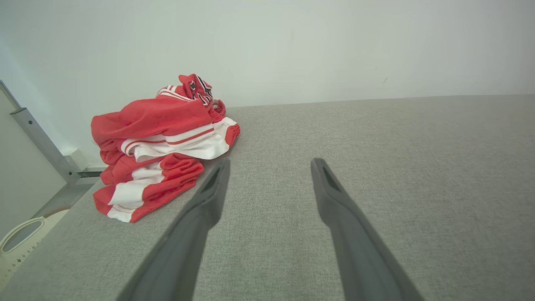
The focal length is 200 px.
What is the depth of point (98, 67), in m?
0.626
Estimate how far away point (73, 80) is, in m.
0.652
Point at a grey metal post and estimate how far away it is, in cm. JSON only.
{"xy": [42, 142], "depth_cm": 68.6}
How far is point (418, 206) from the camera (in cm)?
20.9
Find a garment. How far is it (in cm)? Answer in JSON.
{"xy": [163, 138], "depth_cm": 26.0}
